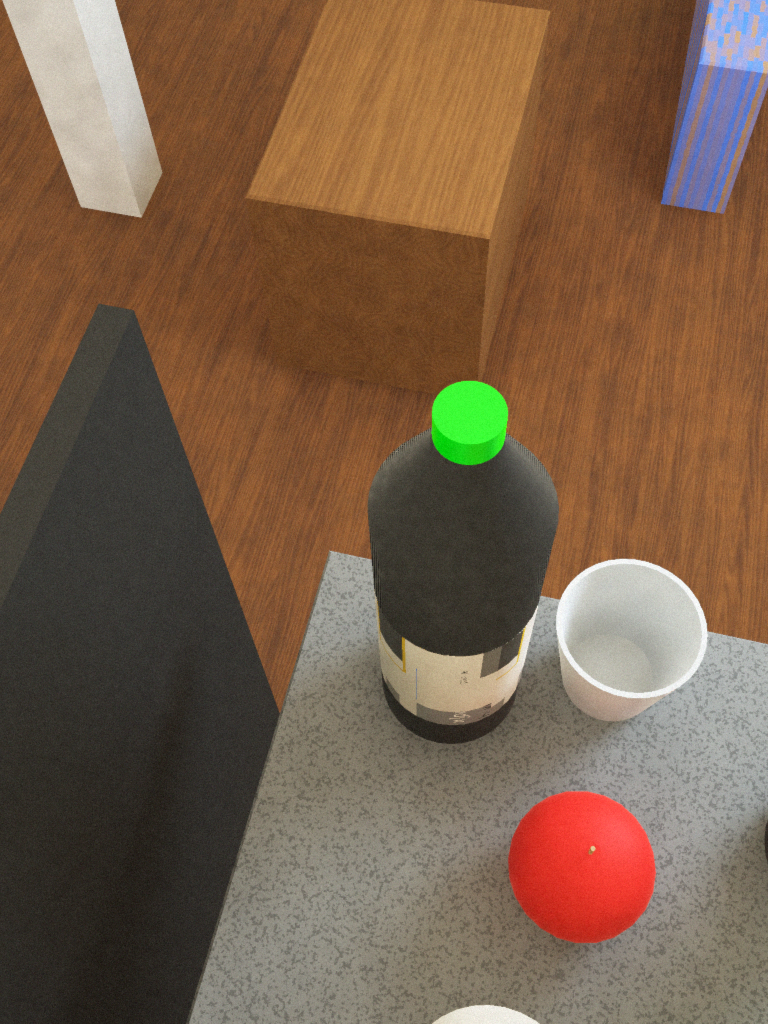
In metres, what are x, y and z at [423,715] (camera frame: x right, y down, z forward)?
(0.023, 0.121, 0.646)

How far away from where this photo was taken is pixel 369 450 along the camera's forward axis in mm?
1751

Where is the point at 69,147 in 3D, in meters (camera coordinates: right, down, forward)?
(-0.542, -0.628, 1.878)

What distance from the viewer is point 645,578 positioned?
25.81 inches

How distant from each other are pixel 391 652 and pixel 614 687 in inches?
7.05

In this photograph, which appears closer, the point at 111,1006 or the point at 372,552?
the point at 372,552

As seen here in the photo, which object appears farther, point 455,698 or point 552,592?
point 552,592

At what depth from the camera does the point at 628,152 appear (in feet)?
6.71

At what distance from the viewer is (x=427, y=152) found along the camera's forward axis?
151.8cm

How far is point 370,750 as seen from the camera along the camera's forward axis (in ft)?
2.25

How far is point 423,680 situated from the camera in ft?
1.94

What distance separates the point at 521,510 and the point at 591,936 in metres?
0.26

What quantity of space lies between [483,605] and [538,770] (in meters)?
0.22

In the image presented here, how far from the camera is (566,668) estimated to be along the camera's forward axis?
0.64m

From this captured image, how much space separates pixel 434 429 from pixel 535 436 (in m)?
1.34

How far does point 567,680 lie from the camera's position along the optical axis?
2.184ft

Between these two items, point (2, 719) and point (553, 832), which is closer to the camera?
point (2, 719)

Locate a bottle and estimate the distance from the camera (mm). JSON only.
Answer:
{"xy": [458, 565], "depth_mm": 472}
